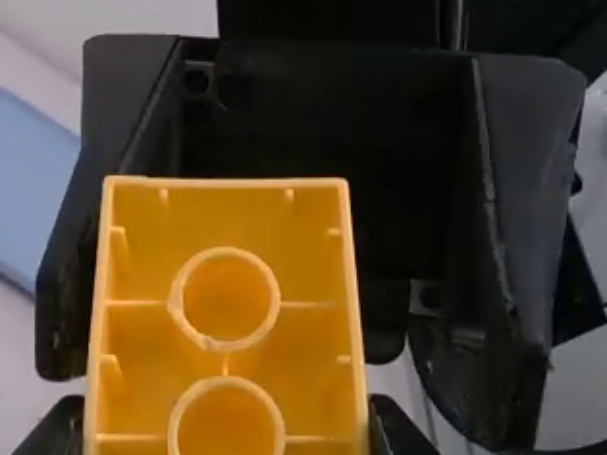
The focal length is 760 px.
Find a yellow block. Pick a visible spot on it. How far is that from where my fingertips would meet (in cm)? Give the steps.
Where the fingertips would meet: pixel (217, 438), depth: about 9.5 cm
Yellow block: pixel (230, 359), depth: about 8.9 cm
Forward = object depth - fingertip depth = 8.9 - 9.5 = -0.6 cm
Right of the fingertips: about 0.2 cm
Down from the fingertips: about -1.1 cm
Straight-line distance = sqrt(forward^2 + right^2 + down^2) = sqrt((-0.6)^2 + 0.2^2 + (-1.1)^2) = 1.3 cm
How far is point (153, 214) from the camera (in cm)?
9.8
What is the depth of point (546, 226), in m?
0.107
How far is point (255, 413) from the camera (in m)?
0.085
